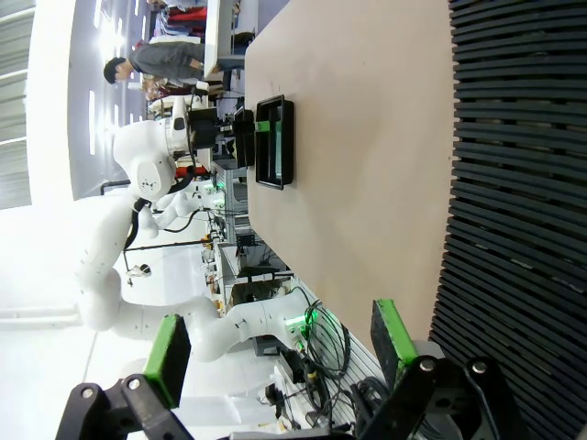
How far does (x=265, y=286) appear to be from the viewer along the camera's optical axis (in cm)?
301.5

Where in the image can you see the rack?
[523,183]

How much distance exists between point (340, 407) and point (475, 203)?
840 millimetres

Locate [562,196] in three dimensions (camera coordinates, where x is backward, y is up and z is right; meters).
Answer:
(-0.157, 0.019, 0.164)

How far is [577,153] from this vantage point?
0.474 feet

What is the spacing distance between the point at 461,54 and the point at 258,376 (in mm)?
3760

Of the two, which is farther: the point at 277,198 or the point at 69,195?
the point at 69,195

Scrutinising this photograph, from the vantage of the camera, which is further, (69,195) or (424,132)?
(69,195)

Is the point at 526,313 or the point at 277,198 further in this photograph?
the point at 277,198

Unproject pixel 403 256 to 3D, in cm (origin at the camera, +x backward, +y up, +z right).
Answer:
(-36.0, -3.2, 12.1)

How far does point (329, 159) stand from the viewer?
0.509 metres

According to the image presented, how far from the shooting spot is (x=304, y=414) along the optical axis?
3.424ft

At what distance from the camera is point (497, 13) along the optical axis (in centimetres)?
17.1

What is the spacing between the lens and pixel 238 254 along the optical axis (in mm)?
3174

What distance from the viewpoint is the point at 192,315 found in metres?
0.922

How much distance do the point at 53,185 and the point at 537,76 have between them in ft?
14.505

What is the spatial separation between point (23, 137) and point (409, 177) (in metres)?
4.429

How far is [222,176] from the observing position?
2.690 m
